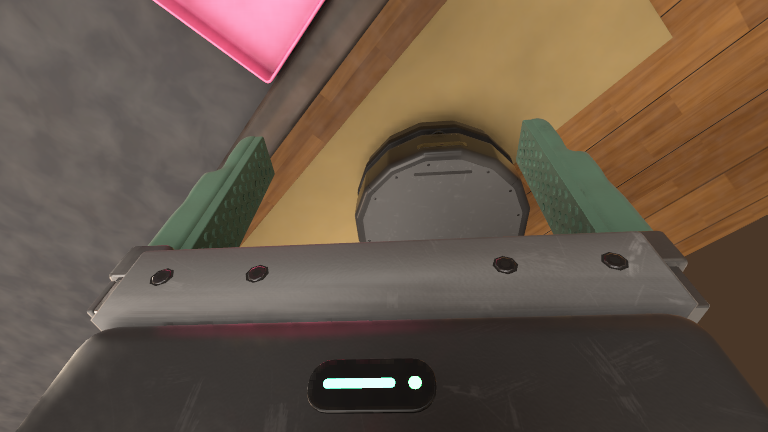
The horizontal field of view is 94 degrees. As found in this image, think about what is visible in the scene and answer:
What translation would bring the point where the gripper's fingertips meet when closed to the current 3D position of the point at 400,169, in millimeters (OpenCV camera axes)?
(44, -102, 867)

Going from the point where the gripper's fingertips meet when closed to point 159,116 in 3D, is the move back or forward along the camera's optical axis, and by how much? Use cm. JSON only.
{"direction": "forward", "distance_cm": 27.5}

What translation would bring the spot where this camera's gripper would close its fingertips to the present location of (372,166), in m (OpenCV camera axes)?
(-0.040, -0.128, 0.990)

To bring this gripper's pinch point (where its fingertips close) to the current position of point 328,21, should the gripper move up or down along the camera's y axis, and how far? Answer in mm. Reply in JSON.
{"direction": "up", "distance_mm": 161}

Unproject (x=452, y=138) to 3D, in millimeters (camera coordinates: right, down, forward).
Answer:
(199, -225, 1045)

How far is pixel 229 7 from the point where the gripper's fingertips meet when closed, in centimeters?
30.6

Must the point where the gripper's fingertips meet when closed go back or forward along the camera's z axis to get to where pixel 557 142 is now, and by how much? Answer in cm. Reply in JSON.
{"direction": "back", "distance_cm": 2.8}

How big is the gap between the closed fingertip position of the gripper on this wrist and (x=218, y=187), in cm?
7.3

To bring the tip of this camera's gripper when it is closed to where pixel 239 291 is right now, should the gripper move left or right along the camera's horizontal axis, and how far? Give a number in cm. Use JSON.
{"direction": "left", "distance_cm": 3.2}

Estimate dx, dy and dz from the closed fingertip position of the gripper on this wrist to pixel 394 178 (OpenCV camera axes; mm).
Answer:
(27, -79, 885)

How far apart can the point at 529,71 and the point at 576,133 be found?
288 millimetres

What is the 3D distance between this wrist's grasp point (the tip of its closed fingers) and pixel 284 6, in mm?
282

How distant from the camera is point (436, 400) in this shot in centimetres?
5.1

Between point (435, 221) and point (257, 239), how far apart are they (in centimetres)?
82.3

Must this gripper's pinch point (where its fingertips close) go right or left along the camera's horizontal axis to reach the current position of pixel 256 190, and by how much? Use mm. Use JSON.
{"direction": "left", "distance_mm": 56}

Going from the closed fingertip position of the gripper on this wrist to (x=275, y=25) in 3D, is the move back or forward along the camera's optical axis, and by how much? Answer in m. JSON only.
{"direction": "forward", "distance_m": 0.206}

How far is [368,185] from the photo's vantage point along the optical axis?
108.0cm

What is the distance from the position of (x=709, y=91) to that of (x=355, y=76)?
109.7 cm

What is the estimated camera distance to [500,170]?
1.023 m

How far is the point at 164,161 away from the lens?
0.475 metres
